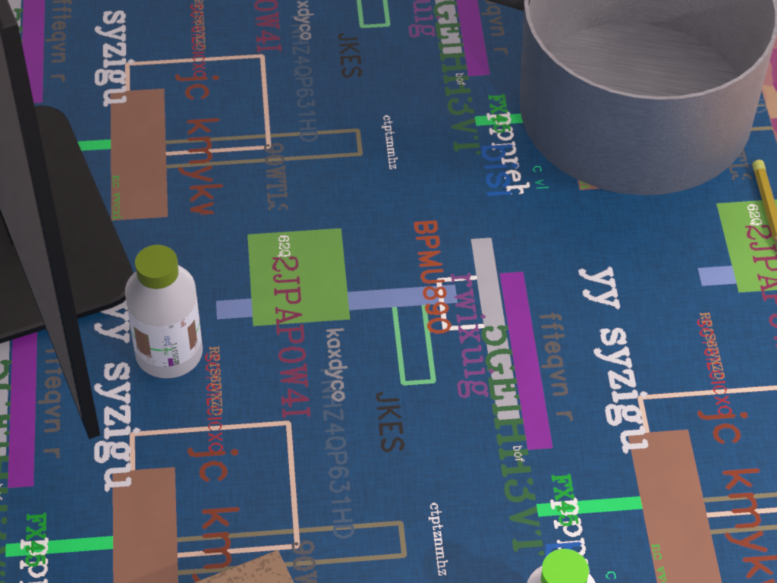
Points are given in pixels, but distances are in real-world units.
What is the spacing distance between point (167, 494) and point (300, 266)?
0.226 metres

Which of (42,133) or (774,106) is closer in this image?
(42,133)

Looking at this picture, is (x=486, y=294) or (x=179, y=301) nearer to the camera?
(x=179, y=301)

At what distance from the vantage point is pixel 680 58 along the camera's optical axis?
1.658 meters

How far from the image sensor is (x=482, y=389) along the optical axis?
1454 millimetres

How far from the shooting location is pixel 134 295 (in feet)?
4.594

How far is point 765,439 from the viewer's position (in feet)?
4.687

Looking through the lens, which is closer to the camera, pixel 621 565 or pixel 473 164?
pixel 621 565

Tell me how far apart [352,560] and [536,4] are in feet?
1.644

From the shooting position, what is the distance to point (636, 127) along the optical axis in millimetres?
1506

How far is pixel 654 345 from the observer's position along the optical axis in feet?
4.856

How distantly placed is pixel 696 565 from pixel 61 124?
0.630 meters

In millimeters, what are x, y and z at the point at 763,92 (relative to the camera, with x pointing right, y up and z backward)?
(548, 291, -2854)

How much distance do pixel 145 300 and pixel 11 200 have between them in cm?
16.8

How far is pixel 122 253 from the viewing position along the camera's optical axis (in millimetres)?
1518

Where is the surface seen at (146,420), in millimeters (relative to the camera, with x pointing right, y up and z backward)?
(-178, -94, -1436)

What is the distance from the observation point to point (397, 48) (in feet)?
5.476
